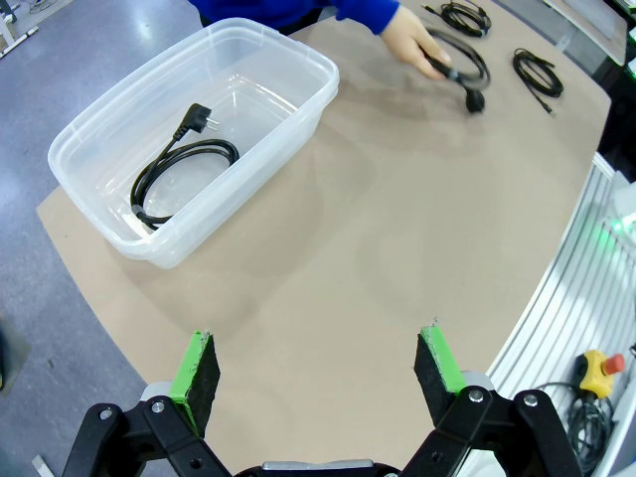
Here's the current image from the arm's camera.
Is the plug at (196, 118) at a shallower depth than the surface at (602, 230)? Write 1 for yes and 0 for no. 1
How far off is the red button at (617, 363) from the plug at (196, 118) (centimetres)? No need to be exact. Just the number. 81
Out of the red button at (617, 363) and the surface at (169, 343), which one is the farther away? red button at (617, 363)
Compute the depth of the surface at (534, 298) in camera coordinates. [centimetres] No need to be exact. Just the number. 61
